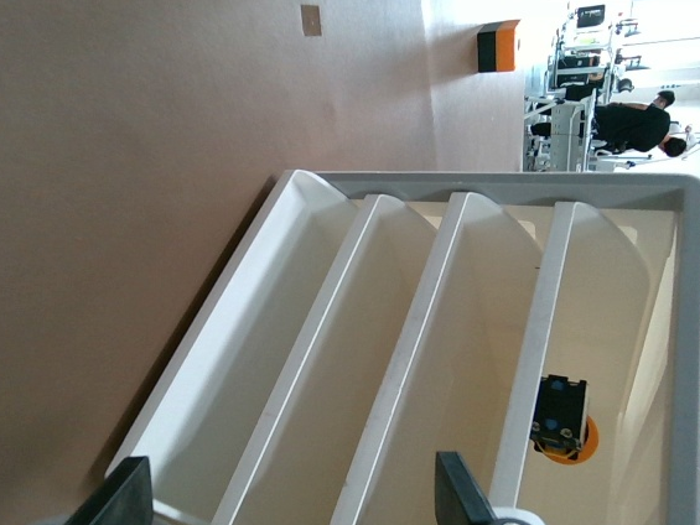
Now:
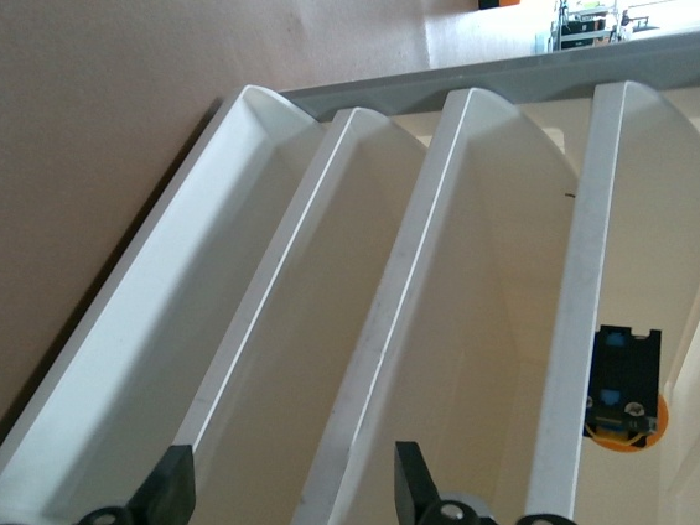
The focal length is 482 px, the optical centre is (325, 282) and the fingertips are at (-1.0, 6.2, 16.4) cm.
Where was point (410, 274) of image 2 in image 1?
[420, 332]
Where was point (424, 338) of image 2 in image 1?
[427, 376]
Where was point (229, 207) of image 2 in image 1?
[278, 263]
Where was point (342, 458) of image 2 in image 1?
[372, 458]
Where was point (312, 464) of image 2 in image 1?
[352, 462]
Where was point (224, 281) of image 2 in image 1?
[272, 321]
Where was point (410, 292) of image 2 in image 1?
[420, 344]
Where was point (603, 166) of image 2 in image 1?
[555, 265]
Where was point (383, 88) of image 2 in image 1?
[402, 182]
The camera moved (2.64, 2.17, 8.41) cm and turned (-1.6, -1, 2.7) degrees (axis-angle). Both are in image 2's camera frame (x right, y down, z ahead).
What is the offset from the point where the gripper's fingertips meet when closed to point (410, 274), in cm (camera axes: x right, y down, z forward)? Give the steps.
In image 1: (420, 332)
Lens distortion: small
Without the rotation = (420, 332) rotated by (1.6, 1, -2.7) degrees = (430, 314)
Shift in y = 314 - 274 = 40 px
Pixels from centre = 314 - 282 = 32 px
Depth = (focal length * move down - pixels from centre * move ahead) / shift = (482 * 2.17 - 32 * 8.41) / 40 = (1045.94 - 269.12) / 40 = 776.82 / 40 = 19.4 cm
Right of the camera = (x - centre x) * depth / focal length = (410 - 325) * 19.4 / 482 = 3.4 cm
Down from the camera = (y - centre y) * depth / focal length = (274 - 282) * 19.4 / 482 = -0.3 cm
From the fingertips = (right, down, depth) - fingertips = (3.4, -0.3, 19.4) - (-1.0, 6.2, 16.4) = (4.4, -6.5, 3.0) cm
Between the fingers? no
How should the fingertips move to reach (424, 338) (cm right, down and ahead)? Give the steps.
In image 1: (427, 376)
Lens distortion: small
Without the rotation = (427, 376) rotated by (1.6, 1, -2.7) degrees = (439, 357)
Shift in y = 357 - 338 = 19 px
Pixels from centre = 357 - 282 = 75 px
Depth = (focal length * move down - pixels from centre * move ahead) / shift = (482 * 2.17 - 75 * 8.41) / 19 = (1045.94 - 630.75) / 19 = 415.19 / 19 = 21.9 cm
Right of the camera = (x - centre x) * depth / focal length = (424 - 325) * 21.9 / 482 = 4.5 cm
Down from the camera = (y - centre y) * depth / focal length = (338 - 282) * 21.9 / 482 = 2.5 cm
From the fingertips = (right, down, depth) - fingertips = (4.5, 2.5, 21.9) - (-1.0, 6.2, 16.4) = (5.5, -3.7, 5.5) cm
Between the fingers? no
